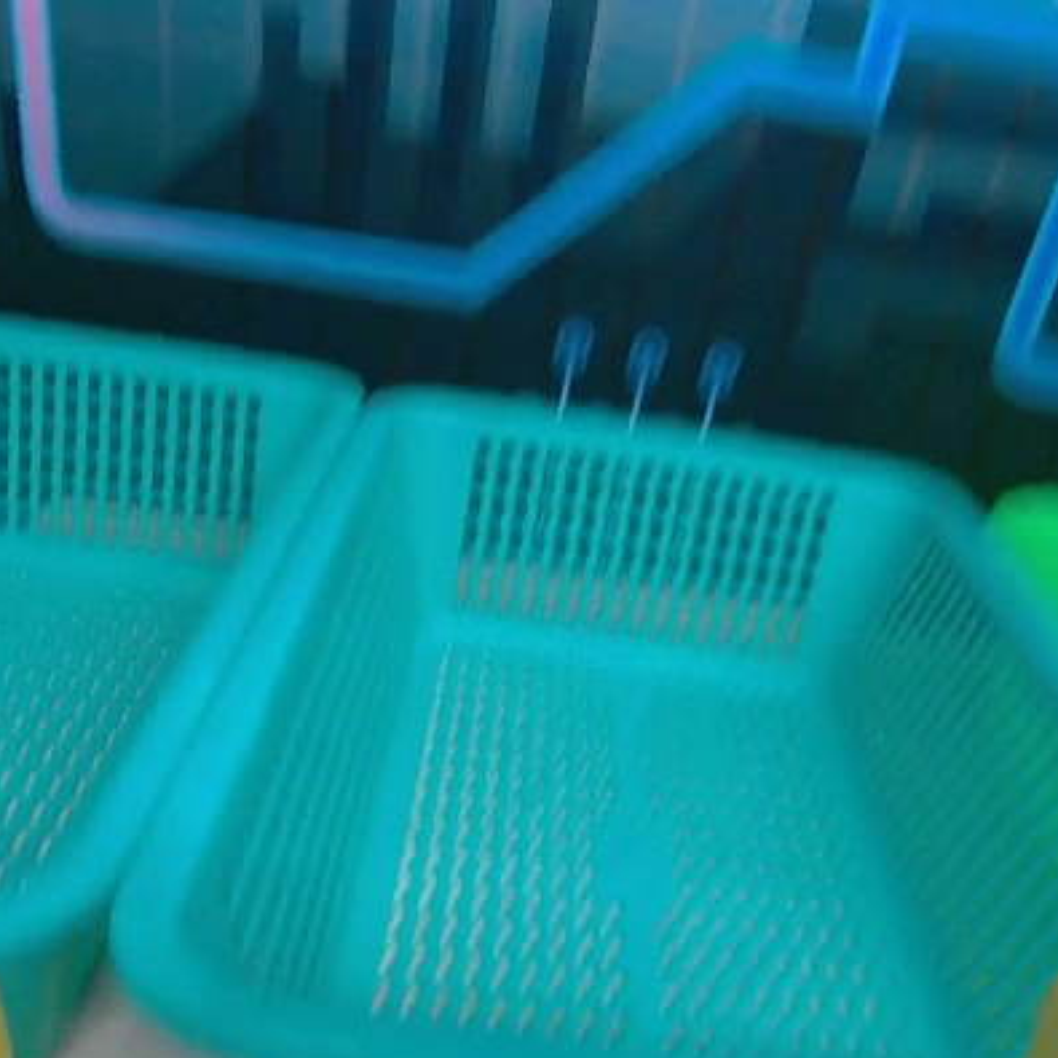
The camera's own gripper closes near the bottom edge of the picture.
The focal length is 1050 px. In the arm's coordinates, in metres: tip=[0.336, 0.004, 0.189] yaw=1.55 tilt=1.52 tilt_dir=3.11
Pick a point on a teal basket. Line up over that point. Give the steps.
Teal basket: pixel (652, 815)
Spot straight below the gripper: below the picture
Offset right in the picture ≈ 0.079 m
Offset up in the picture ≈ 0.257 m
Picture right, in the arm's axes = (cos(yaw), sin(yaw)) = (cos(1.55), sin(1.55)) = (0.021, 1.000)
Picture up, in the arm's axes = (-sin(yaw), cos(yaw)) = (-1.000, 0.021)
Move = offset right * picture right + offset up * picture up = 0.079 * (0.021, 1.000) + 0.257 * (-1.000, 0.021) = (-0.255, 0.084) m
Goal = tip + move = (0.336, 0.004) + (-0.255, 0.084) = (0.081, 0.088) m
Length of the move = sqrt((-0.255)^2 + 0.084^2) = 0.268 m
Lined up already (within 0.02 m)? 0.268 >= 0.02, so no
